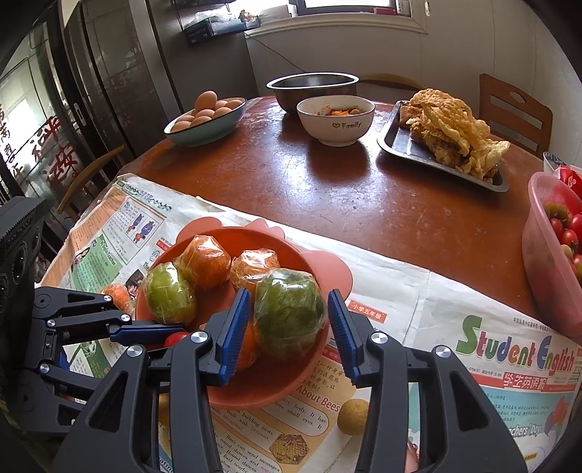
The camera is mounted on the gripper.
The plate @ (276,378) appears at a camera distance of 0.115m.
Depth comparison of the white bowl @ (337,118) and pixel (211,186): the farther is pixel (211,186).
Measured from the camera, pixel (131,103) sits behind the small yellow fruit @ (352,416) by 0.574m.
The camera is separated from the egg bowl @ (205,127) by 0.342m.
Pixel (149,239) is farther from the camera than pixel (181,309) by 0.095m.
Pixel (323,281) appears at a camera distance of 0.144m.
